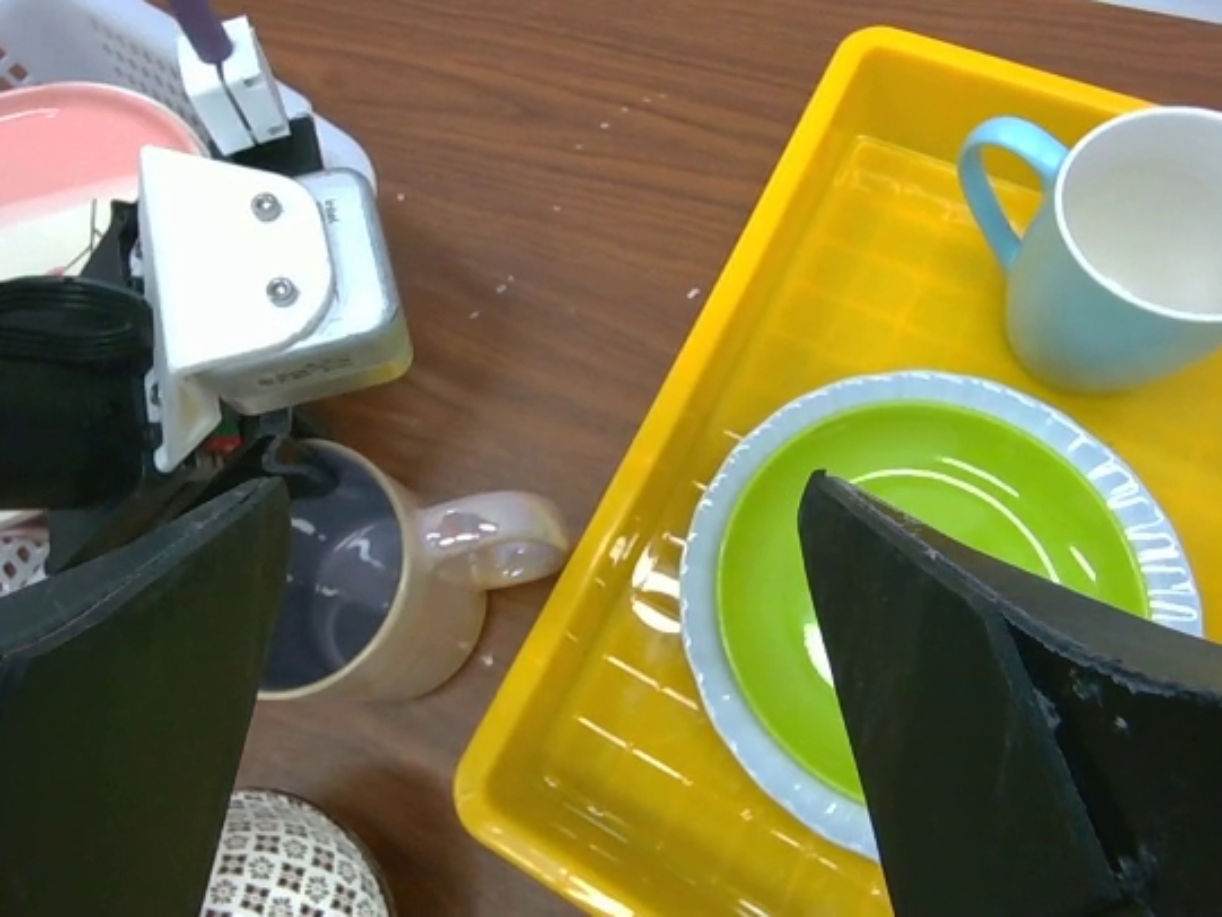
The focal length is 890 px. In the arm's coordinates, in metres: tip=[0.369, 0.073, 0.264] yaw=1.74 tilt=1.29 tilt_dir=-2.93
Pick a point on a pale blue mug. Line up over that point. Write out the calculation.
Pale blue mug: at (1132, 267)
Going straight down, the gripper lands at: (647, 663)
Gap right in the picture: about 0.199 m
Gap up in the picture: about 0.137 m
Picture right, in the arm's axes = (cos(yaw), sin(yaw)) = (cos(1.74), sin(1.74)) = (-0.168, 0.986)
Picture up, in the arm's axes = (-sin(yaw), cos(yaw)) = (-0.986, -0.168)
Move = gap right * picture right + gap up * picture up = 0.199 * (-0.168, 0.986) + 0.137 * (-0.986, -0.168) = (-0.169, 0.173) m
Target = tip + move = (0.369, 0.073) + (-0.169, 0.173) = (0.200, 0.246) m
Length of the move = sqrt((-0.169)^2 + 0.173^2) = 0.242 m
Lined up before the move (within 0.02 m)? 0.242 >= 0.02, so no
